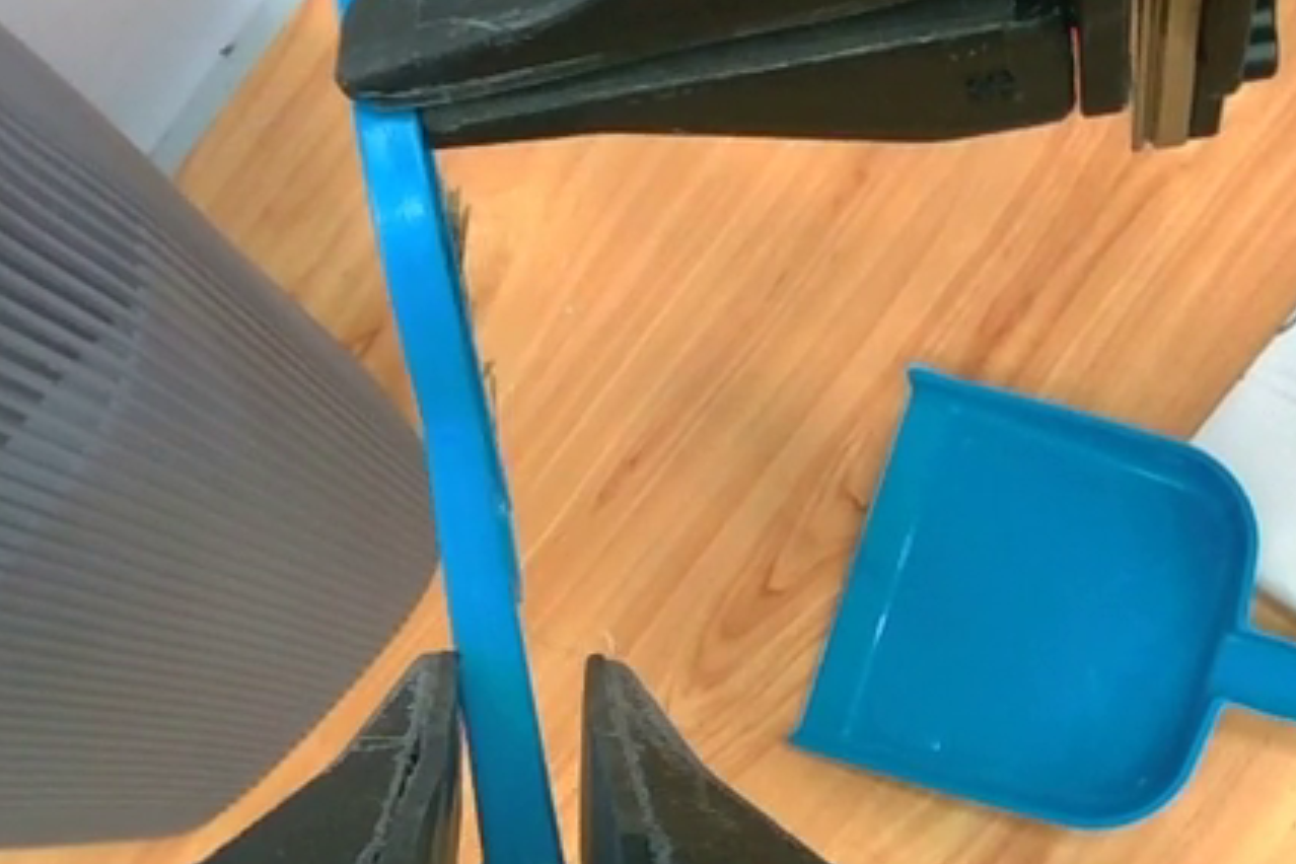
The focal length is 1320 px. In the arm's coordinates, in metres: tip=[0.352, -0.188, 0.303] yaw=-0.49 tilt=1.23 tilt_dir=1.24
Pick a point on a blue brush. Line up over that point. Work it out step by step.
Blue brush: at (451, 369)
Going straight down, the gripper lands at: (519, 686)
Offset right in the picture ~ -0.006 m
Offset up in the picture ~ 0.037 m
Picture right, in the arm's axes = (cos(yaw), sin(yaw)) = (cos(-0.49), sin(-0.49)) = (0.882, -0.471)
Picture up, in the arm's axes = (-sin(yaw), cos(yaw)) = (0.471, 0.882)
Move = offset right * picture right + offset up * picture up = -0.006 * (0.882, -0.471) + 0.037 * (0.471, 0.882) = (0.012, 0.035) m
New position = tip + move = (0.352, -0.188) + (0.012, 0.035) = (0.364, -0.153) m
Distance to move = sqrt(0.012**2 + 0.035**2) = 0.037 m
Lined up already (within 0.02 m)? 0.037 >= 0.02, so no
